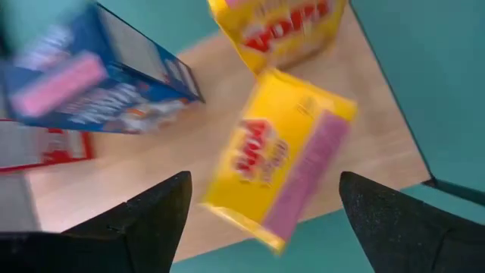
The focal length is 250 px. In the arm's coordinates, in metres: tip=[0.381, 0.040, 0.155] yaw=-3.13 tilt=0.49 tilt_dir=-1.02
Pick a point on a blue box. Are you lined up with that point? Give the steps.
Blue box: at (95, 80)
Where the gripper would land: (267, 181)
Offset right in the image ≈ -0.088 m
Offset up in the image ≈ 0.051 m
Image right, in the arm's axes = (cos(yaw), sin(yaw)) = (cos(-3.13), sin(-3.13)) = (-1.000, -0.012)
Image up, in the arm's axes = (-sin(yaw), cos(yaw)) = (0.012, -1.000)
Move = offset right × image right + offset up × image up = -0.088 × (-1.000, -0.012) + 0.051 × (0.012, -1.000) = (0.089, -0.050) m
New position = tip + move = (0.381, 0.040) + (0.089, -0.050) = (0.470, -0.010) m
Distance to move = √(0.089² + (-0.050)²) = 0.102 m
Lined up (within 0.02 m)? 0.102 ≥ 0.02, so no
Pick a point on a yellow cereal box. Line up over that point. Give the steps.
Yellow cereal box: at (292, 129)
Where the gripper would land: (267, 181)
Offset right in the image ≈ 0.012 m
Offset up in the image ≈ 0.022 m
Image right, in the arm's axes = (cos(yaw), sin(yaw)) = (cos(-3.13), sin(-3.13)) = (-1.000, -0.012)
Image up, in the arm's axes = (-sin(yaw), cos(yaw)) = (0.012, -1.000)
Move = offset right × image right + offset up × image up = 0.012 × (-1.000, -0.012) + 0.022 × (0.012, -1.000) = (-0.012, -0.022) m
New position = tip + move = (0.381, 0.040) + (-0.012, -0.022) = (0.369, 0.018) m
Distance to move = √((-0.012)² + (-0.022)²) = 0.025 m
Already lined up (within 0.02 m)? 0.025 ≥ 0.02, so no
